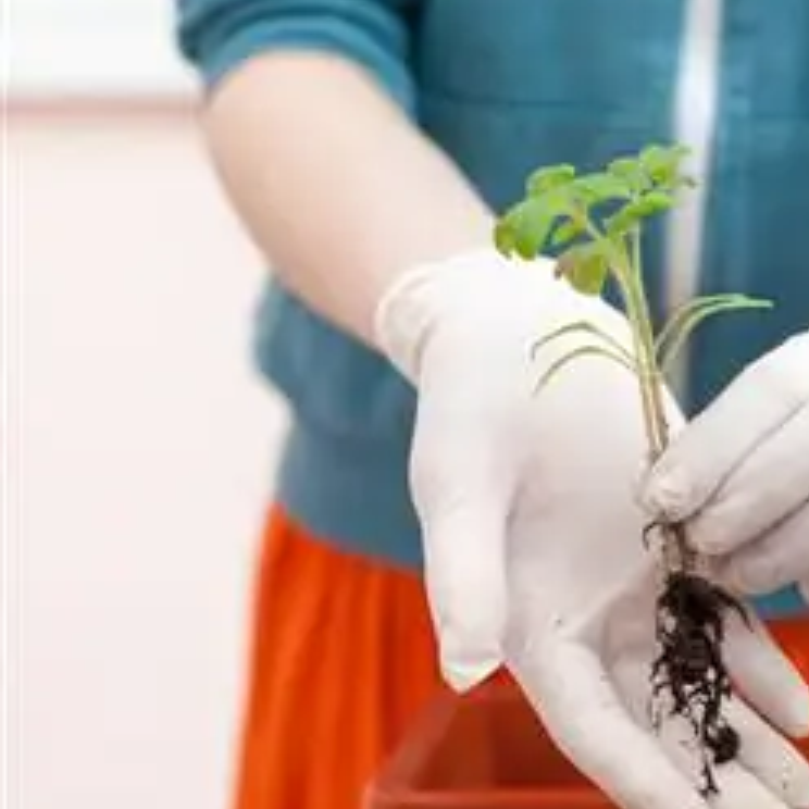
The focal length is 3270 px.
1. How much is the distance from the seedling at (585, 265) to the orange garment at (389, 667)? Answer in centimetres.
42.9 cm.
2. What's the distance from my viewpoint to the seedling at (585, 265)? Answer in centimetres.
87.1 cm.
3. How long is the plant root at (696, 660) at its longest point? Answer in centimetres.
7.6 cm.
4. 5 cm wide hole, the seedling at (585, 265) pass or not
No.
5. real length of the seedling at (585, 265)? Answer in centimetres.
17.3 cm.
